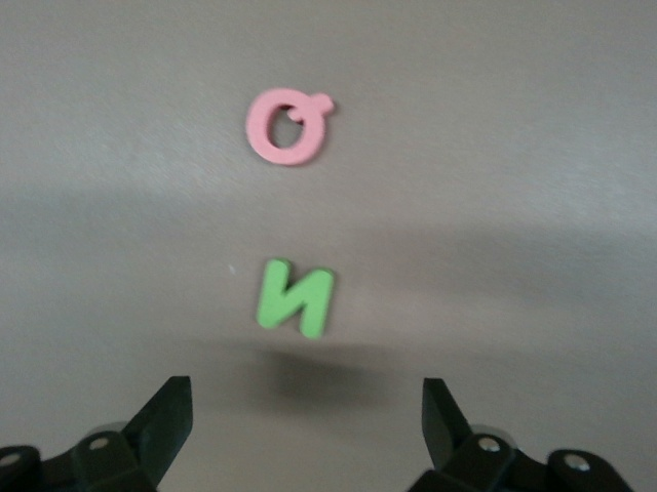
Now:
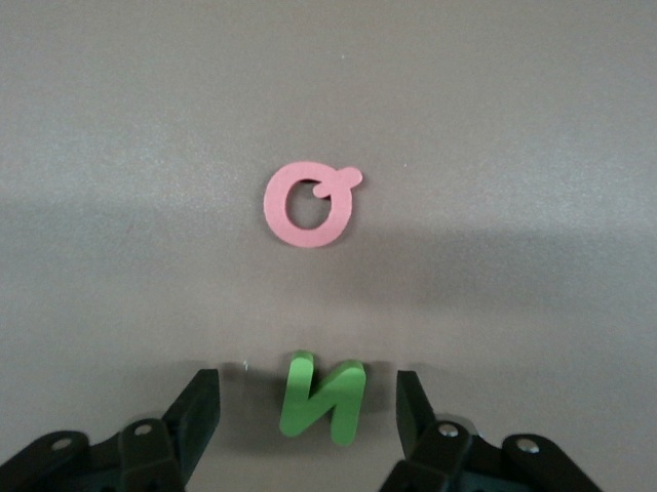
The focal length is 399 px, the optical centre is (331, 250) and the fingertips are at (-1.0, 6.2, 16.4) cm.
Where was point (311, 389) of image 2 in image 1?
[285, 288]
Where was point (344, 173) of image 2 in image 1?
[316, 99]
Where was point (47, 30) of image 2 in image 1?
out of view
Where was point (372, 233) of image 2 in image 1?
[344, 155]
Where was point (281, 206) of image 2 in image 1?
[261, 128]
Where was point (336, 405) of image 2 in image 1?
[306, 303]
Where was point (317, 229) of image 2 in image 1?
[293, 148]
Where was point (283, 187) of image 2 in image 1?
[262, 110]
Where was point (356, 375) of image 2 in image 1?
[324, 277]
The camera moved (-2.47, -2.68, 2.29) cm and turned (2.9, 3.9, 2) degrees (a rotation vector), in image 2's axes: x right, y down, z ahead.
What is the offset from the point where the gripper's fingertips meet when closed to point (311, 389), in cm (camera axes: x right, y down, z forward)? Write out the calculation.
In image 1: (285, 288)
Lens distortion: small
Corrected for the turn = (285, 288) rotated by (-2.9, -3.9, -2) degrees = (259, 311)
Parallax in y = 311 - 389 = -78 px
Pixels from centre = 311 - 250 = 61 px
Depth = (focal length * move down - pixels from centre * move ahead) / parallax = (399 * (-2.68) - 61 * 2.29) / (-78) = (-1069.32 - 139.69) / (-78) = -1209.01 / (-78) = 15.5 cm
Right of the camera = (x - centre x) * depth / focal length = (311 - 331) * 15.5 / 399 = -0.8 cm
Down from the camera = (y - centre y) * depth / focal length = (389 - 250) * 15.5 / 399 = 5.4 cm
From the fingertips = (right, down, depth) - fingertips = (-0.8, 5.4, 15.5) - (-1.0, 6.2, 16.4) = (0.2, -0.8, -0.9) cm
Between the fingers? yes
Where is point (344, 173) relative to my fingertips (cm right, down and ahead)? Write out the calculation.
In image 1: (316, 99)
Lens distortion: small
Corrected for the turn = (316, 99) rotated by (-2.9, -3.9, -2) degrees = (284, 122)
Parallax in x = 284 - 344 = -60 px
Pixels from centre = 284 - 331 = -47 px
Depth = (focal length * move right - pixels from centre * move ahead) / parallax = (399 * (-2.47) - (-47) * 2.29) / (-60) = (-985.53 - (-107.63)) / (-60) = -877.9 / (-60) = 14.6 cm
Right of the camera = (x - centre x) * depth / focal length = (344 - 331) * 14.6 / 399 = 0.5 cm
Down from the camera = (y - centre y) * depth / focal length = (173 - 250) * 14.6 / 399 = -2.8 cm
From the fingertips = (right, down, depth) - fingertips = (0.5, -2.8, 14.6) - (-1.0, 6.2, 16.4) = (1.5, -9.0, -1.8) cm
Between the fingers? no
